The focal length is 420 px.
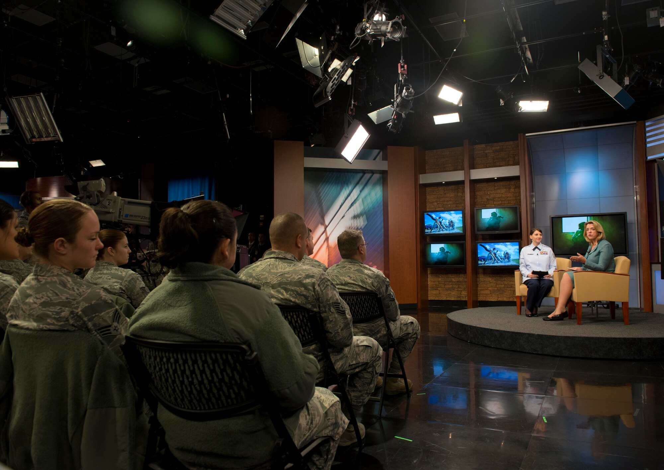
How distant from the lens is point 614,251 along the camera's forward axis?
7.70 m

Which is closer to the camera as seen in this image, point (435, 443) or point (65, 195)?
point (435, 443)

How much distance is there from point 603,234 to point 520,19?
3.18 metres

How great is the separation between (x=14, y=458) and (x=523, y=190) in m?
8.52

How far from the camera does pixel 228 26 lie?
12.6 feet

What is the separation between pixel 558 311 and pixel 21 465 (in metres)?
5.63

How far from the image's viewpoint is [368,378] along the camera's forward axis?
235cm

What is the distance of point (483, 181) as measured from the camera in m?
8.89

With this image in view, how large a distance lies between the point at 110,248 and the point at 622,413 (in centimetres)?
350

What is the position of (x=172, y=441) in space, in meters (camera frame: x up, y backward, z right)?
(-0.60, -1.23, -0.47)

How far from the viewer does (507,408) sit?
2877 mm

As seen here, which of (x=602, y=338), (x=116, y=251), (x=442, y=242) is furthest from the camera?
(x=442, y=242)

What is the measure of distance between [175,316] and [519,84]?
7.69m

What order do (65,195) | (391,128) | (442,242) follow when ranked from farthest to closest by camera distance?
(65,195) → (442,242) → (391,128)

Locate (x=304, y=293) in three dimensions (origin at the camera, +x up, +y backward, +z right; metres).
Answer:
(-0.26, -1.87, -0.12)

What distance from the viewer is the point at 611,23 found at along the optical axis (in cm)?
591

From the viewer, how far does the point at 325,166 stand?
848 cm

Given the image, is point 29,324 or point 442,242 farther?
point 442,242

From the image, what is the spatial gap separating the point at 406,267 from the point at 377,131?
2853 millimetres

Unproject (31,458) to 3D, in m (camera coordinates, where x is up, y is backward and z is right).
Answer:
(-0.69, -1.30, -0.93)

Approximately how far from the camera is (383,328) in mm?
2883

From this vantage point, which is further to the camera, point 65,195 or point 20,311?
point 65,195

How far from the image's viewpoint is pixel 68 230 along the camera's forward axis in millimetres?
1392
